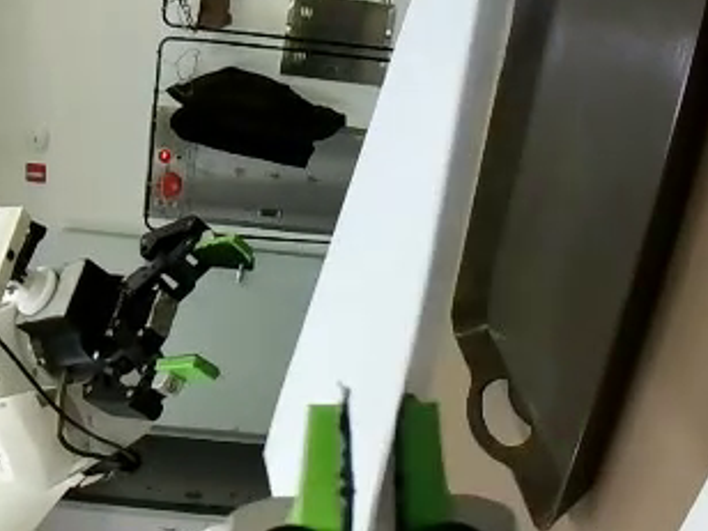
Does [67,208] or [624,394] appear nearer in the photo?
[624,394]

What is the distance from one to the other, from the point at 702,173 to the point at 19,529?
0.74 meters

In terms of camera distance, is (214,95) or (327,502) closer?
(327,502)

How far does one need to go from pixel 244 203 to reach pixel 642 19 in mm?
4214

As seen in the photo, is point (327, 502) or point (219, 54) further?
point (219, 54)

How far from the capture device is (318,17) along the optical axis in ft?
13.38

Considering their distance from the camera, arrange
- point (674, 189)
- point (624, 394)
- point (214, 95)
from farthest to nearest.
point (214, 95), point (624, 394), point (674, 189)

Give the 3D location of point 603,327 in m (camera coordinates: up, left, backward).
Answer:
(-0.040, -0.156, -0.505)

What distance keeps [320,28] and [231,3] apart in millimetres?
476

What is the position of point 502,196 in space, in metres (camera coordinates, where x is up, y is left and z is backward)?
(0.057, -0.125, -0.693)

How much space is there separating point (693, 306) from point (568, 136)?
209mm

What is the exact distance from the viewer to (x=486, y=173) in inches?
27.39

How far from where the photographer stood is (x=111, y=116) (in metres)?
4.22

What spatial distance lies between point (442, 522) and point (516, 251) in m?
0.57

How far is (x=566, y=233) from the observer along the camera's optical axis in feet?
1.89

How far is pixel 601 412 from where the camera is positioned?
18.44 inches

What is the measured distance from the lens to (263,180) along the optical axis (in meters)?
4.56

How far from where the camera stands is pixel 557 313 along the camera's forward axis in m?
0.58

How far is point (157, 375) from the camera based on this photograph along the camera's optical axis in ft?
1.78

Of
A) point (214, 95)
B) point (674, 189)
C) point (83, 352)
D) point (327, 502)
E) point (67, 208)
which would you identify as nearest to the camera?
point (327, 502)

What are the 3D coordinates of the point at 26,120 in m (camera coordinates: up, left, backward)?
(0.754, 1.758, -4.170)

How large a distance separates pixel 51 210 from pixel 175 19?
4.218 feet

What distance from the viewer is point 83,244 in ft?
14.78
